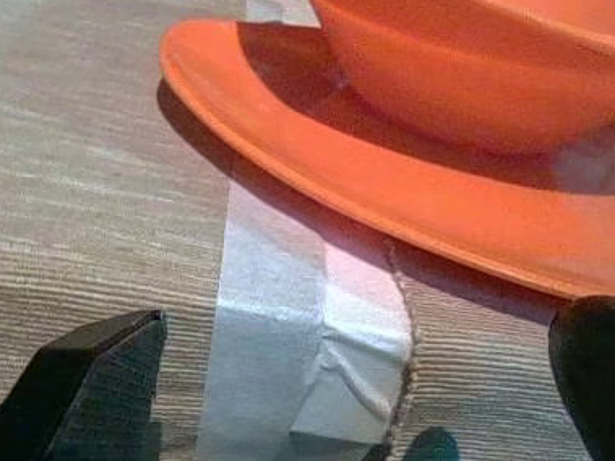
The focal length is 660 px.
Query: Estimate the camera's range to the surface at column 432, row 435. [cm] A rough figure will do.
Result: Somewhere near 15 centimeters.
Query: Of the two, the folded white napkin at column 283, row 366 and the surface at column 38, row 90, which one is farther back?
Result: The surface at column 38, row 90, by depth.
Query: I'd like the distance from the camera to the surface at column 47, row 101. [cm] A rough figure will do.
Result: Roughly 20 centimeters.
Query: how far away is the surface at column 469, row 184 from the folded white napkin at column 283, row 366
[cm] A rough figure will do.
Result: Around 10 centimeters, point to point.
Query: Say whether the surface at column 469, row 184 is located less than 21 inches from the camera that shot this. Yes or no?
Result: yes
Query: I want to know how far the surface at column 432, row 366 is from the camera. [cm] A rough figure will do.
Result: Somewhere near 15 centimeters.
